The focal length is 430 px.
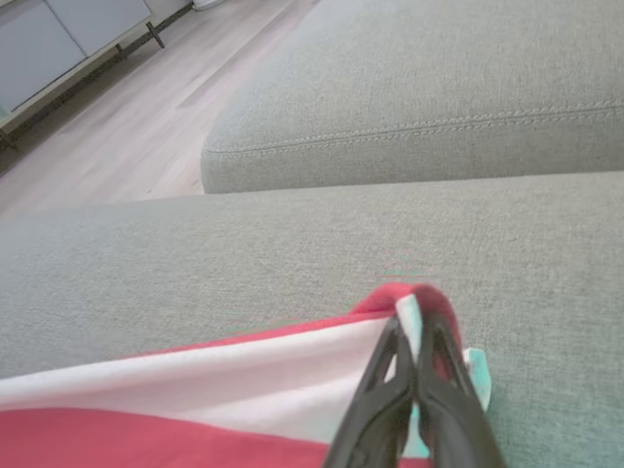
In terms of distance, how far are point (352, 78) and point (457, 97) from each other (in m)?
0.122

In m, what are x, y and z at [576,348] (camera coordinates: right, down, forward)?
(0.088, 0.037, 0.127)

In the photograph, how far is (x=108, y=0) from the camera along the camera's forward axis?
8.359ft

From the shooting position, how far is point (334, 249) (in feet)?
0.756

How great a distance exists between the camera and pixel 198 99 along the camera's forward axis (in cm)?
187.8

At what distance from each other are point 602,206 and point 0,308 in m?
0.379

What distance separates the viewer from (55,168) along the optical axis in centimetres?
191.5

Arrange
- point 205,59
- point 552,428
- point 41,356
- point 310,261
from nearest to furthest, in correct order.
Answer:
point 552,428 < point 310,261 < point 41,356 < point 205,59

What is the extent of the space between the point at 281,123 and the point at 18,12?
7.430 feet

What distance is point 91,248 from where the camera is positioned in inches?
13.92

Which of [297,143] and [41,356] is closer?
[41,356]

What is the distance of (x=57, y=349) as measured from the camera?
10.20 inches

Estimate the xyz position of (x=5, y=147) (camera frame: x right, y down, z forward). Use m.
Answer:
(-1.431, -0.398, 2.443)

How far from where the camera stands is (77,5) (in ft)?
7.952

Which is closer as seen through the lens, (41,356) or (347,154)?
(41,356)

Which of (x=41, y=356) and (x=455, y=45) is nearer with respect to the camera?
(x=41, y=356)

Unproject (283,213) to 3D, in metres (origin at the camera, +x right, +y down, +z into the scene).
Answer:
(-0.017, -0.012, 0.290)

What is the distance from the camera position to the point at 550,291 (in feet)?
0.492

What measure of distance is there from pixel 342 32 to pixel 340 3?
0.122 meters

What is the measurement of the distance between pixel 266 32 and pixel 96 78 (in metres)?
1.137

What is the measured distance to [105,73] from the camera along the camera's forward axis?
2.893 metres

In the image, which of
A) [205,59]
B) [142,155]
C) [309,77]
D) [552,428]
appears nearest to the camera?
[552,428]

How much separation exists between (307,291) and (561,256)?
0.116m
